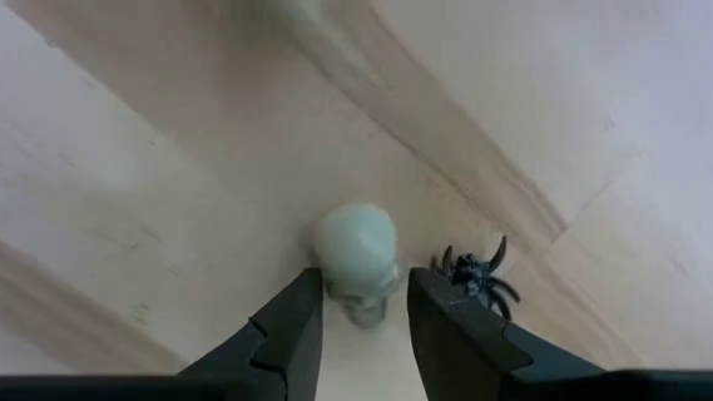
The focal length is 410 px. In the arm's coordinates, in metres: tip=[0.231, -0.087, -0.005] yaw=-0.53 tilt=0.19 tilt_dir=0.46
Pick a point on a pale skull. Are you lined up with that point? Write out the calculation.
Pale skull: at (359, 258)
Spot straight below the gripper: (375, 292)
Gap right in the image ≈ -0.004 m
Gap up in the image ≈ 0.009 m
Image right, in the arm's axes = (cos(yaw), sin(yaw)) = (cos(-0.53), sin(-0.53)) = (0.863, -0.506)
Image up, in the arm's axes = (-sin(yaw), cos(yaw)) = (0.506, 0.863)
Move = gap right · image right + gap up · image up = -0.004 · (0.863, -0.506) + 0.009 · (0.506, 0.863) = (0.001, 0.010) m
Target = tip + move = (0.231, -0.087) + (0.001, 0.010) = (0.232, -0.077) m
Distance to move = √(0.001² + 0.010²) = 0.010 m
Lined up (within 0.02 m)? 0.010 < 0.02, so yes
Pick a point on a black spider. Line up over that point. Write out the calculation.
Black spider: at (479, 276)
Spot straight below the gripper: (375, 292)
Gap right in the image ≈ 0.031 m
Gap up in the image ≈ 0.003 m
Image right, in the arm's axes = (cos(yaw), sin(yaw)) = (cos(-0.53), sin(-0.53)) = (0.863, -0.506)
Image up, in the arm's axes = (-sin(yaw), cos(yaw)) = (0.506, 0.863)
Move = gap right · image right + gap up · image up = 0.031 · (0.863, -0.506) + 0.003 · (0.506, 0.863) = (0.028, -0.013) m
Target = tip + move = (0.231, -0.087) + (0.028, -0.013) = (0.259, -0.100) m
Distance to move = √(0.028² + (-0.013)²) = 0.031 m
Lined up already (within 0.02 m)? 0.031 ≥ 0.02, so no
